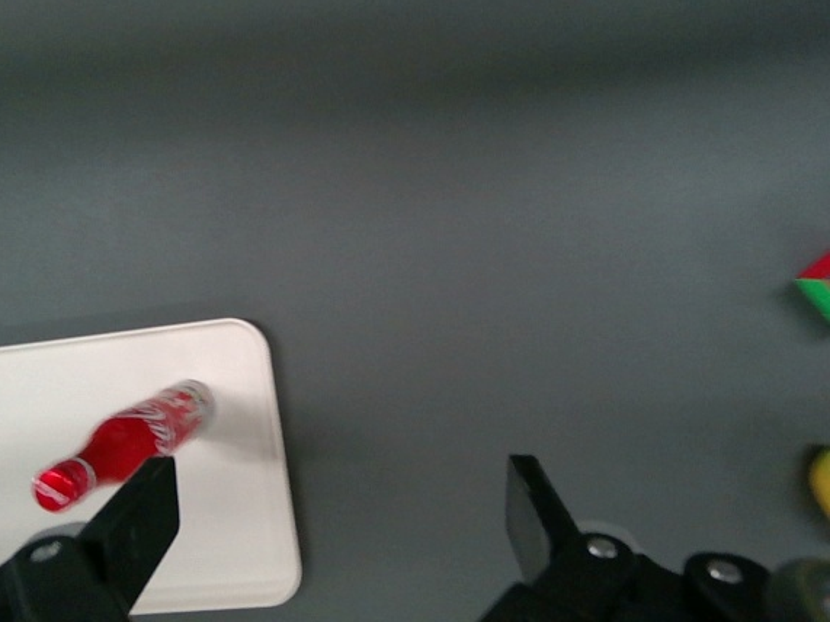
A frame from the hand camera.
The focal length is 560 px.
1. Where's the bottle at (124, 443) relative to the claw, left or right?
Left.
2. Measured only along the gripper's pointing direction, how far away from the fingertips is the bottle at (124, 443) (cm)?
Roughly 22.7 cm.
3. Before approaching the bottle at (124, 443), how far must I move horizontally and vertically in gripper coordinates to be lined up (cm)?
Left by 16.6 cm / down by 9.7 cm.
